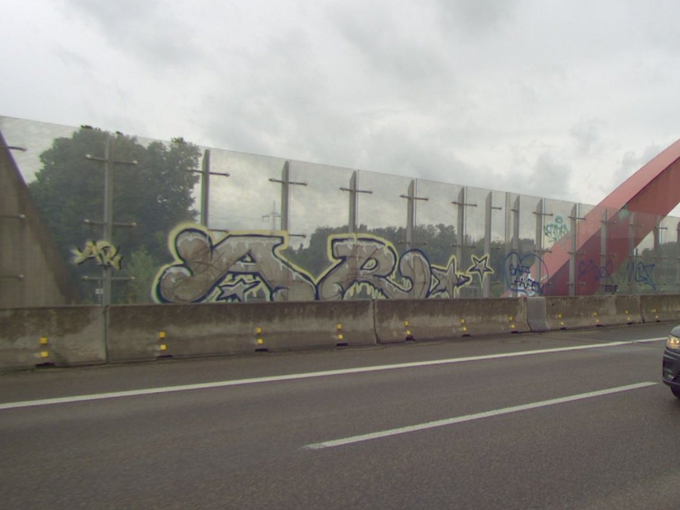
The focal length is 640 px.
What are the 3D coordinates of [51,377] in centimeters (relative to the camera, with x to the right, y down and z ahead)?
(-427, 177, 1008)

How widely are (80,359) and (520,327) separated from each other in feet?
38.3

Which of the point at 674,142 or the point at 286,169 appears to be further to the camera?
the point at 674,142

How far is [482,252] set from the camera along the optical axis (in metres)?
19.2

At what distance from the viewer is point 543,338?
16.2 m

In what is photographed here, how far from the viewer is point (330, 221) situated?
15.9 m

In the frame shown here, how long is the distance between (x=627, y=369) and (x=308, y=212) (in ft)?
27.2

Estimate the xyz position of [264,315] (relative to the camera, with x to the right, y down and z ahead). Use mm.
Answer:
(-1567, 1233, 13854)

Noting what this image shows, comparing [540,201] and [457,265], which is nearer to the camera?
[457,265]

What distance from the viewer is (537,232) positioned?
20.4m

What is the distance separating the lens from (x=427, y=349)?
14101 mm

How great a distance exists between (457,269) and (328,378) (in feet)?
31.4

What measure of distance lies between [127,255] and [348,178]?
5718 millimetres

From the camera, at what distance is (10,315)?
1135 cm

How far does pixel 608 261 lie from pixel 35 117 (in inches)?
751

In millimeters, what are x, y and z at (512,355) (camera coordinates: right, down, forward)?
(3474, 1928, 12590)

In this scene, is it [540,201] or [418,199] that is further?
[540,201]

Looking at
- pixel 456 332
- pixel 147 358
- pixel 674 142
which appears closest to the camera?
pixel 147 358

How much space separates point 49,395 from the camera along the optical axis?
8507 millimetres

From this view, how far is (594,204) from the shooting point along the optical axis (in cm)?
2248

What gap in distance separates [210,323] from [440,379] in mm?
5472

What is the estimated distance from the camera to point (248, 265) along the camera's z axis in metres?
14.8

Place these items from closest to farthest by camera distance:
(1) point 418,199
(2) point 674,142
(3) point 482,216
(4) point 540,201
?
(1) point 418,199 < (3) point 482,216 < (4) point 540,201 < (2) point 674,142
